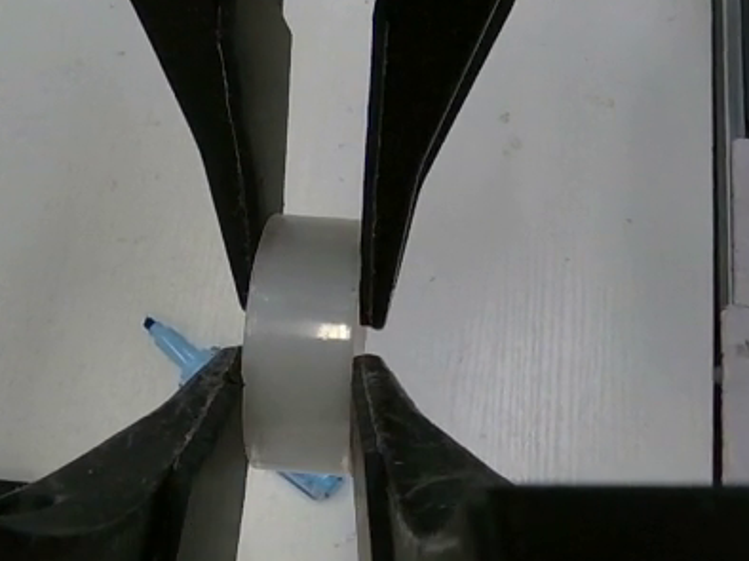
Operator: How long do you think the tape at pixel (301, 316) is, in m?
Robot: I make the tape at pixel (301, 316) about 0.05m.
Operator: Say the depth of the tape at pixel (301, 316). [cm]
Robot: About 13cm from the camera.
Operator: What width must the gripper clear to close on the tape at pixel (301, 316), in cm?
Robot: Maybe 2cm.
